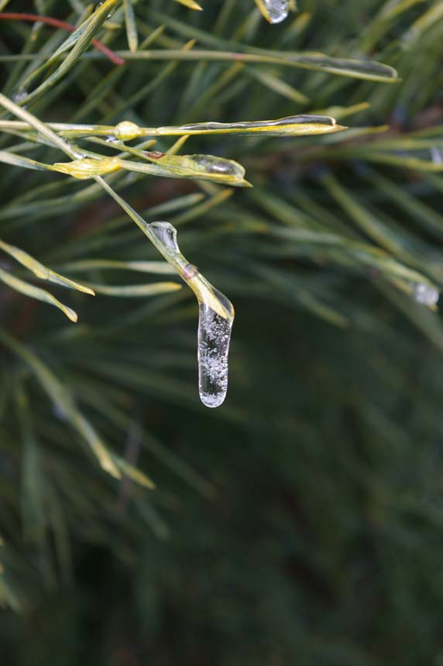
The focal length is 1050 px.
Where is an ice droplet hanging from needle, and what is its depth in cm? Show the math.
Location: (207, 318)
Opposite edges: (168, 222), (222, 402)
Span in the image = sqrt((222 - 168)**2 + (402 - 222)**2) = 188 px
Actual span ~ 2.3 cm
Distance from the camera = focal length * actual span / span in the image = 1050 * 2.3 / 188 = 12.8 cm
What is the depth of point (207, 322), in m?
0.128
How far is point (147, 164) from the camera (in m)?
0.127
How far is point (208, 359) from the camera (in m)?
0.134
